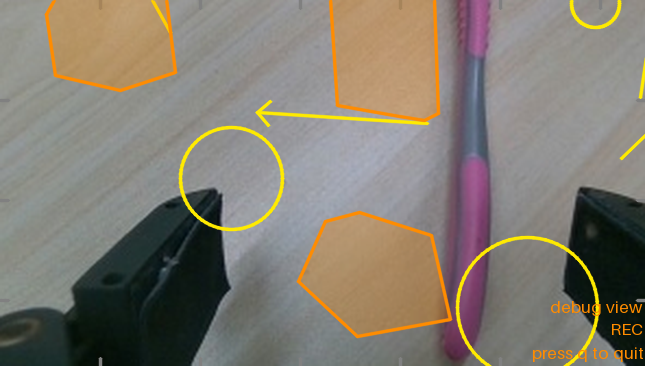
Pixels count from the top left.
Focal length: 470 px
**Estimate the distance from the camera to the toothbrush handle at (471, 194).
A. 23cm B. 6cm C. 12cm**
C.

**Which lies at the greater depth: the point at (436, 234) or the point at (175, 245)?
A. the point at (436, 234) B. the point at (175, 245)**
A.

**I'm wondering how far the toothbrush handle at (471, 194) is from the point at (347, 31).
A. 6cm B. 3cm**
A.

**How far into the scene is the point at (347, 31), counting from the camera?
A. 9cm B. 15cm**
B.

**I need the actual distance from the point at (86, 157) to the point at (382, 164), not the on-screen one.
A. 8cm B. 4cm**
A.

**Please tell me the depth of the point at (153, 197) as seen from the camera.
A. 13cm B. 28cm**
A.

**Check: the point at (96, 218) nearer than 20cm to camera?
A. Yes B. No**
A.

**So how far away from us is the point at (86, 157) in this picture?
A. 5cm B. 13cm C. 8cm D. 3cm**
B.

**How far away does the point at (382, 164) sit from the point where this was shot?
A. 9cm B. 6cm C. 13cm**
C.

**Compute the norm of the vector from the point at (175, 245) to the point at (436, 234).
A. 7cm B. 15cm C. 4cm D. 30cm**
A.

